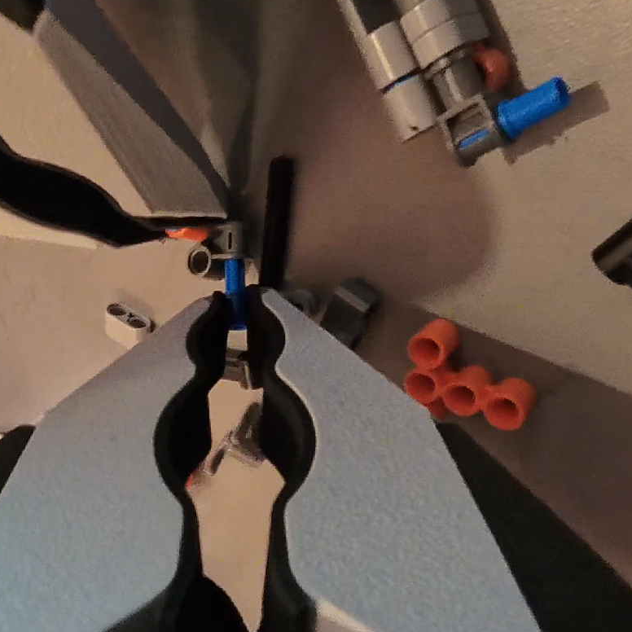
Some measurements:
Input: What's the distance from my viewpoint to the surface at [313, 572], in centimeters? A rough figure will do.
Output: 7 centimeters
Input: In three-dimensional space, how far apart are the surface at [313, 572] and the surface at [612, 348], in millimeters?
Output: 73 millimeters
